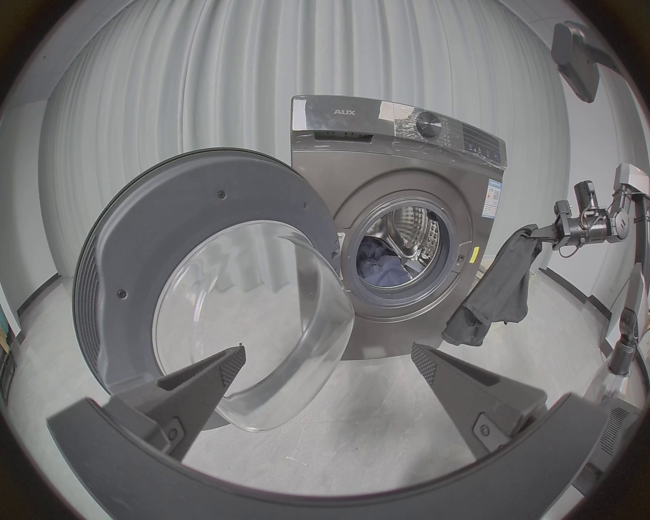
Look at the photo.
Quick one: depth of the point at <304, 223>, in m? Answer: About 0.269 metres from the camera.
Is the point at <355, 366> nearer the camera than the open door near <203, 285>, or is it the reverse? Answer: Should be the open door near <203, 285>.
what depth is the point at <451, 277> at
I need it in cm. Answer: That's 48.3 centimetres.
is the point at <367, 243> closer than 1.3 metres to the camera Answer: Yes.
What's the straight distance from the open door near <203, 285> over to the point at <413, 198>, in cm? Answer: Roughly 43.7 centimetres in a straight line.
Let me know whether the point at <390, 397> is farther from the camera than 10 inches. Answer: Yes.
